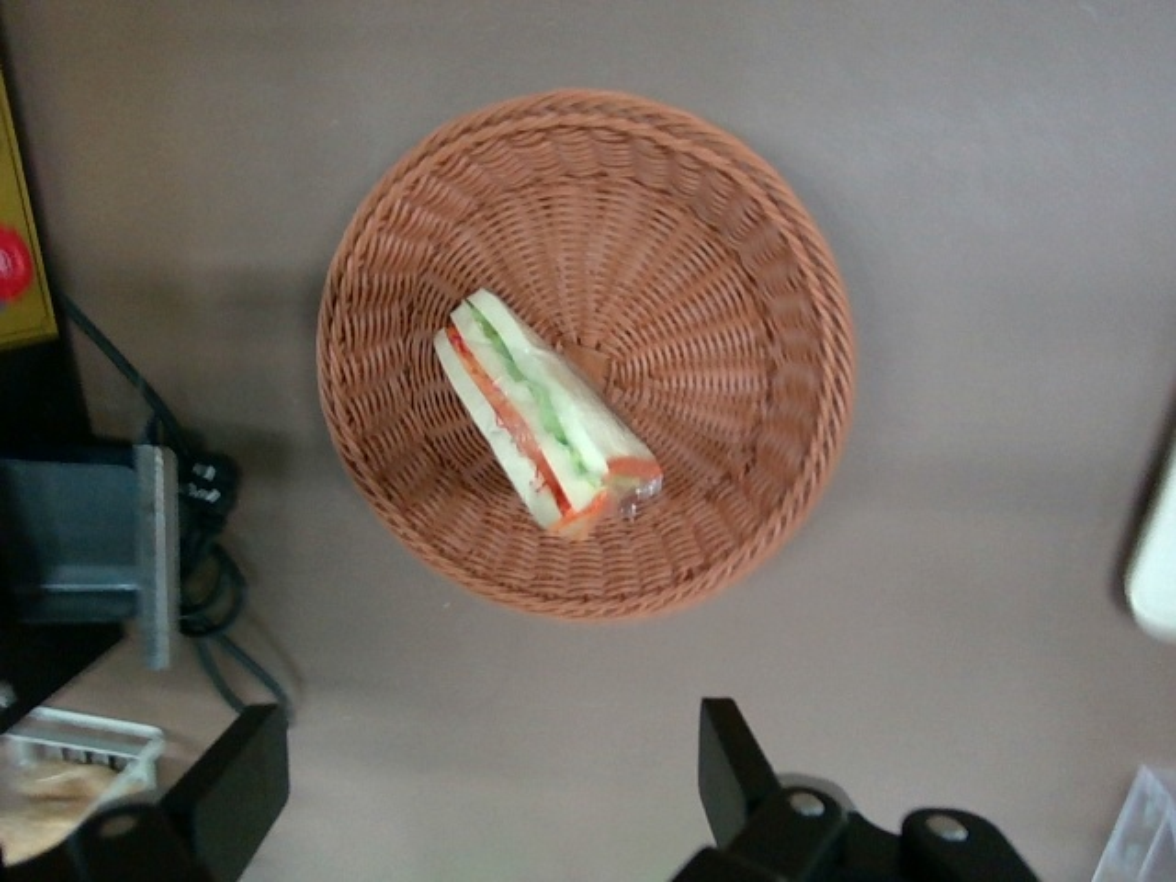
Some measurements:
The left gripper takes the basket @ column 638, row 237 and the right gripper takes the sandwich, both held across their width. Which gripper is opened further, left arm or right arm?
Options: right arm | left arm
left arm
Would someone be mistaken to describe the basket @ column 638, row 237 as smaller than the sandwich?
Options: no | yes
yes
